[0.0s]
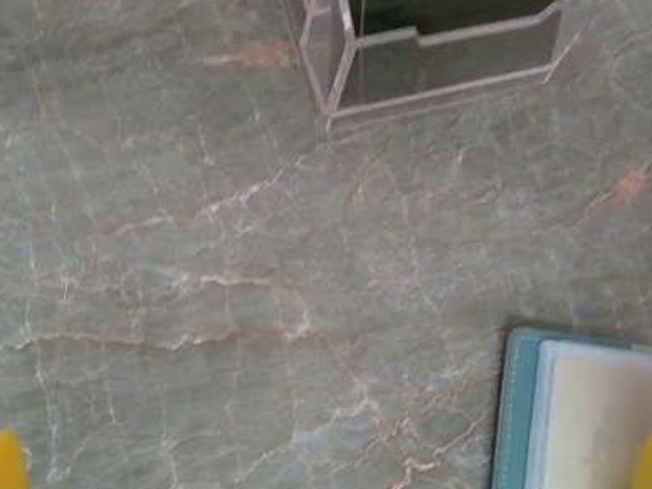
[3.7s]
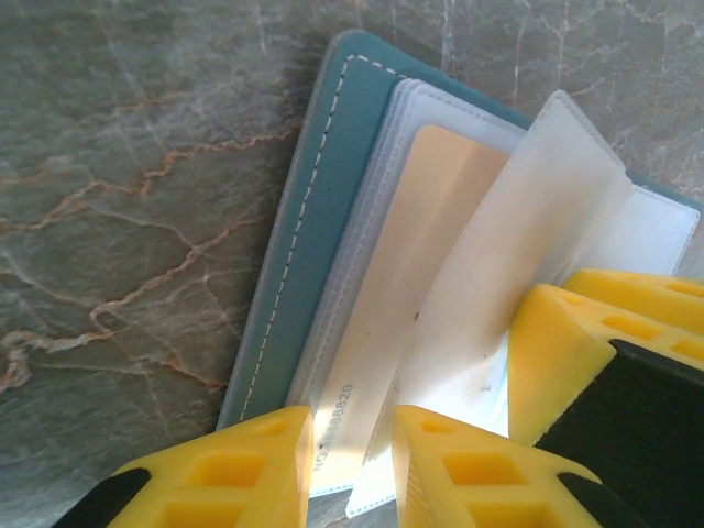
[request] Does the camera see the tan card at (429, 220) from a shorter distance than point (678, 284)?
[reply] Yep.
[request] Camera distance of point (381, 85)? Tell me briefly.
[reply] Looks like 7.2 centimeters.
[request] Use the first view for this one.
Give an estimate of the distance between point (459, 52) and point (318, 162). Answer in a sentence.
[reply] They're about 6.4 centimeters apart.
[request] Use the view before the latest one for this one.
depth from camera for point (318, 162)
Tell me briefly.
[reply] Roughly 24.5 centimeters.
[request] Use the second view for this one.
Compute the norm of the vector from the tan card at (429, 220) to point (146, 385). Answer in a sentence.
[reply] That's roughly 6.2 centimeters.
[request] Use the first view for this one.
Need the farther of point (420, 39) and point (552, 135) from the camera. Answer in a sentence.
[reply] Point (552, 135) lies farther out.
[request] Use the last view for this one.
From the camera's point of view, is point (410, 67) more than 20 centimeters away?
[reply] Nope.
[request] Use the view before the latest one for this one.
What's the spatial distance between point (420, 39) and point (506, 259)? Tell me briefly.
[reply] Straight line: 9.7 centimeters.
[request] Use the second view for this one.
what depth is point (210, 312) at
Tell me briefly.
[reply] Somewhere near 8.0 centimeters.
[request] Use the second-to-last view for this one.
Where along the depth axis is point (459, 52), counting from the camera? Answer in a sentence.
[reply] The camera is 23.2 centimeters from point (459, 52).
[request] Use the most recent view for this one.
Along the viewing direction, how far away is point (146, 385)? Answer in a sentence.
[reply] Point (146, 385) sits about 7.9 centimeters away.
